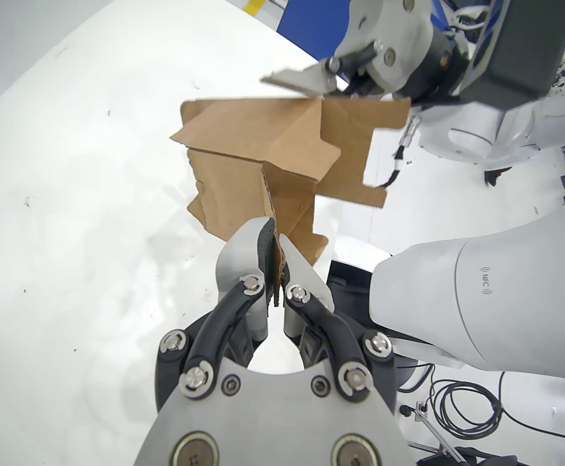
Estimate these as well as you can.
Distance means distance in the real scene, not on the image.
> How far is the spot at 477,126 to the spot at 228,323? Answer in a sentence.
The distance from the spot at 477,126 to the spot at 228,323 is 287 millimetres.
> How far is the spot at 141,425 to the spot at 201,84? Answer in a sentence.
The distance from the spot at 141,425 to the spot at 201,84 is 548 millimetres.
> How far is the spot at 458,291 to the spot at 62,67? Answer in a sentence.
The distance from the spot at 458,291 to the spot at 62,67 is 704 millimetres.
> Let me know the depth of the spot at 141,425. Answer in a sentence.
The z-distance from the camera to the spot at 141,425 is 246 millimetres.
> Next: the spot at 477,126 or the spot at 62,67, which is closer to the camera? Answer in a sentence.
Looking at the spot at 477,126 and the spot at 62,67, the camera sits closer to the spot at 477,126.
